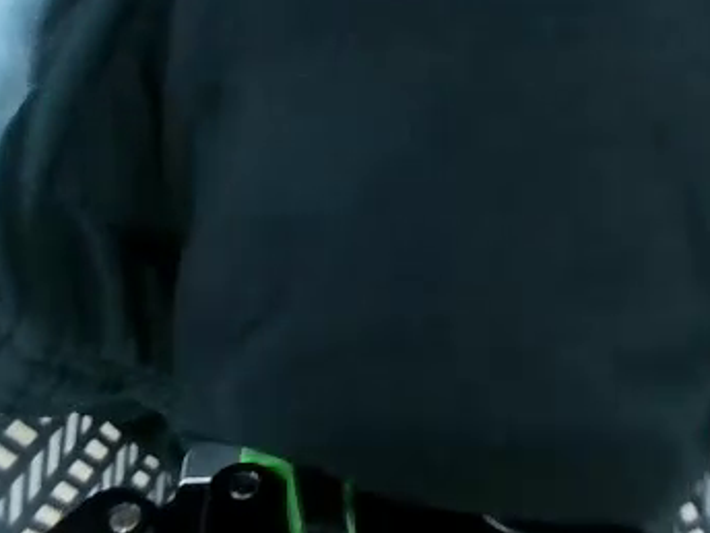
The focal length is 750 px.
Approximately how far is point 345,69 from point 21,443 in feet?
0.544

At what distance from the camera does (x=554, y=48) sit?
111mm

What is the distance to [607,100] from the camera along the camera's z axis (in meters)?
0.111

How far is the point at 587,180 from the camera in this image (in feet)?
0.364

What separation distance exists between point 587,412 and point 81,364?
0.097 meters

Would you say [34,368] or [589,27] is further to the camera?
[34,368]

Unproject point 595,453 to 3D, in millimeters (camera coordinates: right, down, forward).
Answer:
(34, 27, 100)

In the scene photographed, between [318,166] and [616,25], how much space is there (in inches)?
2.05

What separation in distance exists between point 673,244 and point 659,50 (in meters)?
0.031

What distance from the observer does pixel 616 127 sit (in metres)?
0.111

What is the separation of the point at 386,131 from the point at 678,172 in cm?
4.7

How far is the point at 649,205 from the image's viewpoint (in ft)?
0.365

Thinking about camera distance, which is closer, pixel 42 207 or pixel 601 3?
pixel 601 3

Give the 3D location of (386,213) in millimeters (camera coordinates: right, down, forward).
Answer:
(5, -8, 108)

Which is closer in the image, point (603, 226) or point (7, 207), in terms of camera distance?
point (603, 226)

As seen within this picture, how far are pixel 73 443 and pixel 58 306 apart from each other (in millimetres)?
121

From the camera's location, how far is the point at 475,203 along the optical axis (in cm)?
10.8

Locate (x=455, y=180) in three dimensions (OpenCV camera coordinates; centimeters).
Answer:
(1.4, -1.2, 10.7)

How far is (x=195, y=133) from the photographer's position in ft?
0.411

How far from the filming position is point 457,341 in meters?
0.106

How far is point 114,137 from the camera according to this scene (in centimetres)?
13.3
